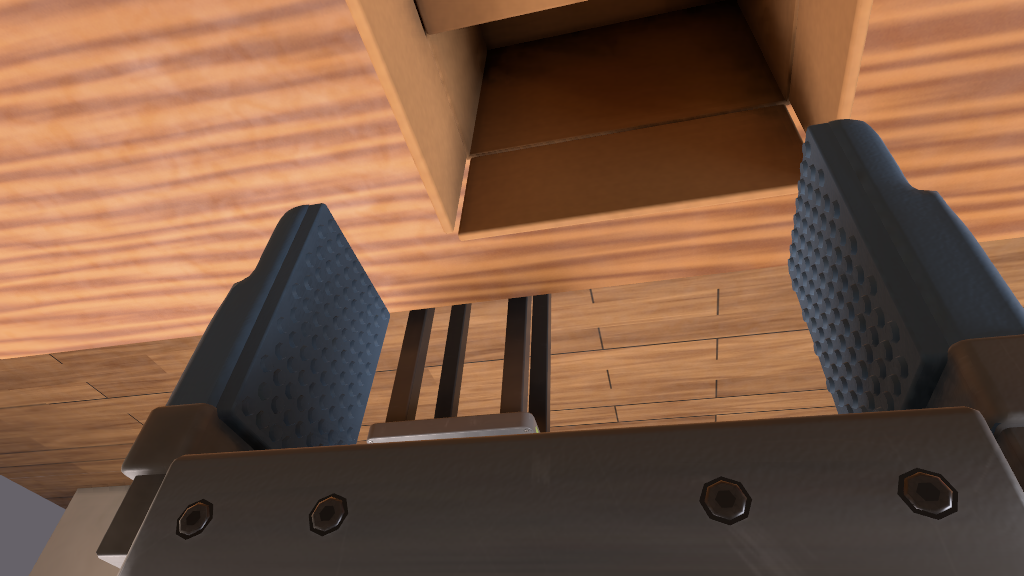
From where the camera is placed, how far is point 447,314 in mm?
1918

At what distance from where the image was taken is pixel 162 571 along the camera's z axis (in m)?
0.068

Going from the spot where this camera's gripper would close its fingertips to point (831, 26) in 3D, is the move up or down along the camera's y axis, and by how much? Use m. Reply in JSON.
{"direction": "up", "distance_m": 0.105}

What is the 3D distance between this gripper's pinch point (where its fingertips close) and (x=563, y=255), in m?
0.528

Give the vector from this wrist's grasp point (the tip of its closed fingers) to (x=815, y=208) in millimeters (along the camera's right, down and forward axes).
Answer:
(43, -3, -23)

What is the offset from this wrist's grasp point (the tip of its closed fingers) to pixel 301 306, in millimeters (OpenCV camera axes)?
(-51, 15, -16)

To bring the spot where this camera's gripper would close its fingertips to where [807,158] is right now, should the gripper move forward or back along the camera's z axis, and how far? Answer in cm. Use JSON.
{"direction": "back", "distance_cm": 2.2}

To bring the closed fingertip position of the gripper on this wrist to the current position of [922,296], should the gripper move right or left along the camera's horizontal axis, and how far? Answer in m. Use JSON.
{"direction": "right", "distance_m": 0.042}

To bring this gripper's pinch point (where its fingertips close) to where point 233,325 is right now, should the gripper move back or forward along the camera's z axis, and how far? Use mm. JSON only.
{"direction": "back", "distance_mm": 26}

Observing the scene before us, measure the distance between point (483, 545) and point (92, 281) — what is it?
84.1 cm

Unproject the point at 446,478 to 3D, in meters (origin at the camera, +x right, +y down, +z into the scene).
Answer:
(-0.007, 0.022, 0.068)

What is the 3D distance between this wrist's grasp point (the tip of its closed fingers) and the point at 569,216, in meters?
0.197

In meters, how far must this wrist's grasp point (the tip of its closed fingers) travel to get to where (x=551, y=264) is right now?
0.538

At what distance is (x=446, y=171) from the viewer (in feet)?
1.101

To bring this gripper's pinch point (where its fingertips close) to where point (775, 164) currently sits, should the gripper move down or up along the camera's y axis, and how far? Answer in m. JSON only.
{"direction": "up", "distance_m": 0.054}

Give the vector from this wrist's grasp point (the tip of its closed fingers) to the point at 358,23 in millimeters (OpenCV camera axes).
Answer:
(-75, -100, 120)

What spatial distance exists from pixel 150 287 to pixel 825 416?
32.37 inches

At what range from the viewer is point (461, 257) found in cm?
66.7

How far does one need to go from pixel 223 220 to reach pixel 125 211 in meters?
0.105

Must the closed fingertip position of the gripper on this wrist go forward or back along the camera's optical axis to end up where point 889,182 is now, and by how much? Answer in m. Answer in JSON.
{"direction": "back", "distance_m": 0.039}
